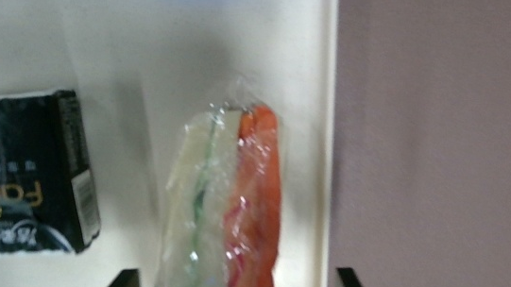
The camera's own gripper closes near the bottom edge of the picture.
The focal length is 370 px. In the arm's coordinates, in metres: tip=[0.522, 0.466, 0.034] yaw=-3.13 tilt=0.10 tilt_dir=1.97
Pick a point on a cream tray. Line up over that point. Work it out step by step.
Cream tray: pixel (194, 35)
Where the gripper would land: (241, 274)
Offset right in the image: about -0.020 m
Offset up in the image: about 0.101 m
Image right, in the arm's axes = (cos(yaw), sin(yaw)) = (cos(-3.13), sin(-3.13)) = (-1.000, -0.012)
Image up, in the arm's axes = (-sin(yaw), cos(yaw)) = (0.012, -1.000)
Move = offset right * image right + offset up * image up = -0.020 * (-1.000, -0.012) + 0.101 * (0.012, -1.000) = (0.021, -0.101) m
Goal = tip + move = (0.522, 0.466) + (0.021, -0.101) = (0.543, 0.365) m
Length of the move = sqrt(0.021^2 + (-0.101)^2) = 0.103 m
Already lined up (within 0.02 m)? 0.103 >= 0.02, so no
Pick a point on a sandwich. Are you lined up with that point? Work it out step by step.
Sandwich: pixel (228, 234)
Where the gripper would land: (241, 274)
Offset right in the image: about -0.004 m
Offset up in the image: about 0.024 m
Image right, in the arm's axes = (cos(yaw), sin(yaw)) = (cos(-3.13), sin(-3.13)) = (-1.000, -0.012)
Image up, in the arm's axes = (-sin(yaw), cos(yaw)) = (0.012, -1.000)
Move = offset right * image right + offset up * image up = -0.004 * (-1.000, -0.012) + 0.024 * (0.012, -1.000) = (0.004, -0.024) m
Goal = tip + move = (0.522, 0.466) + (0.004, -0.024) = (0.526, 0.442) m
Length of the move = sqrt(0.004^2 + (-0.024)^2) = 0.024 m
Lined up (within 0.02 m)? 0.024 >= 0.02, so no
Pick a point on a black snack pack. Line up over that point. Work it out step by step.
Black snack pack: pixel (20, 173)
Where the gripper would land: (241, 274)
Offset right in the image: about -0.092 m
Offset up in the image: about 0.044 m
Image right, in the arm's axes = (cos(yaw), sin(yaw)) = (cos(-3.13), sin(-3.13)) = (-1.000, -0.012)
Image up, in the arm's axes = (-sin(yaw), cos(yaw)) = (0.012, -1.000)
Move = offset right * image right + offset up * image up = -0.092 * (-1.000, -0.012) + 0.044 * (0.012, -1.000) = (0.093, -0.043) m
Goal = tip + move = (0.522, 0.466) + (0.093, -0.043) = (0.615, 0.423) m
Length of the move = sqrt(0.093^2 + (-0.043)^2) = 0.102 m
Already lined up (within 0.02 m)? 0.102 >= 0.02, so no
